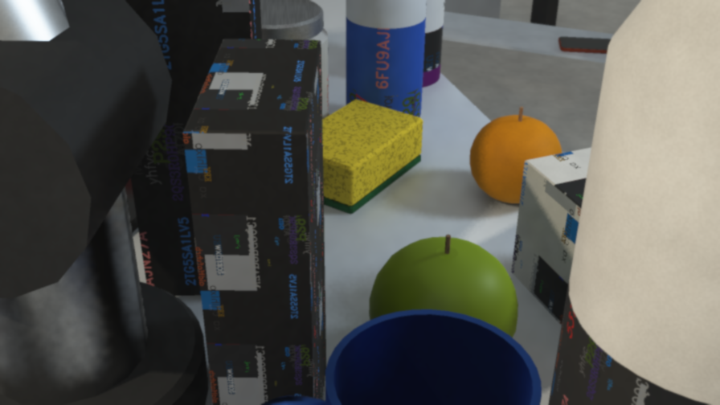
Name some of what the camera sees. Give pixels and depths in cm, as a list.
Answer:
- sponge (366, 152): 59.3 cm
- box (260, 219): 31.1 cm

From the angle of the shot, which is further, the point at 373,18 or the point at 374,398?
the point at 373,18

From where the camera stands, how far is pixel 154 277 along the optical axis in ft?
1.653

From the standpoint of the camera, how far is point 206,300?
1.084 feet

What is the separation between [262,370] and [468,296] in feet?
0.374

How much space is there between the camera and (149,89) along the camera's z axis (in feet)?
1.213

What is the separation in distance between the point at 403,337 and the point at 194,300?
212mm

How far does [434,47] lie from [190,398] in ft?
1.493

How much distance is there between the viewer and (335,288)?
1.708 ft

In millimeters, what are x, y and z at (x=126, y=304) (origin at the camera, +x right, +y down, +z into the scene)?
(-106, 47, 389)

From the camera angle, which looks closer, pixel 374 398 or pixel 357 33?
pixel 374 398

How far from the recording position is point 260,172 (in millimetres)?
301

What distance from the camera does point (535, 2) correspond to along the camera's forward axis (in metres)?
2.809

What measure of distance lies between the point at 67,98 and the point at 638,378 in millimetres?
214

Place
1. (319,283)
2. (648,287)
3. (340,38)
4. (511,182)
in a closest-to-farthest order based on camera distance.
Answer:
1. (648,287)
2. (319,283)
3. (511,182)
4. (340,38)

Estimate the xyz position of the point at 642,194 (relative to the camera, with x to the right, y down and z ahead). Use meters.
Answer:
(0.070, -0.002, 0.211)

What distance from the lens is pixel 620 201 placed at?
21.9 centimetres

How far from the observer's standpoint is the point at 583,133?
2.154 m
